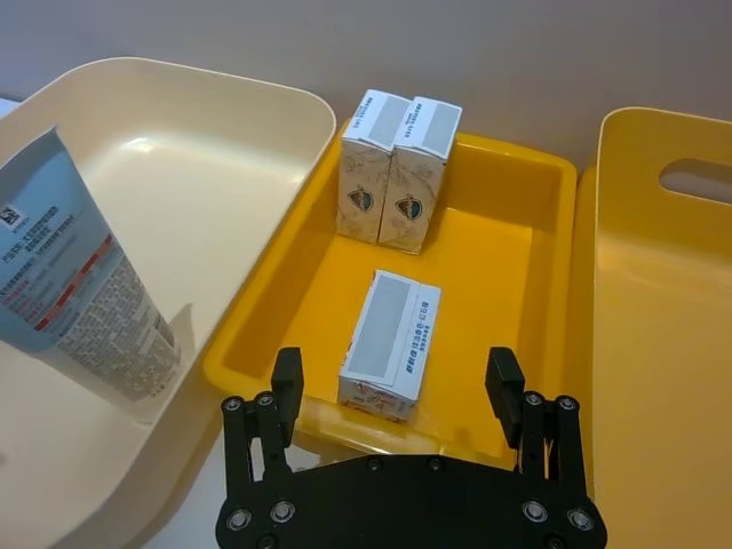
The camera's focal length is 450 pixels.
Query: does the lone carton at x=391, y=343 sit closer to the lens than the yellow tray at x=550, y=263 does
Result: Yes
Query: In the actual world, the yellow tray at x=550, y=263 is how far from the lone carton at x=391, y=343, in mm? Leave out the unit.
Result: 140
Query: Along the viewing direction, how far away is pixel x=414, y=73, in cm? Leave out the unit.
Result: 33.3
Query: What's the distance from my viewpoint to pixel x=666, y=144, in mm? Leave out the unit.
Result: 307
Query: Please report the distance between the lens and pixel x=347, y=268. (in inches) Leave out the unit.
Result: 14.0
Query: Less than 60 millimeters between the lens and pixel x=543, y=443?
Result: No
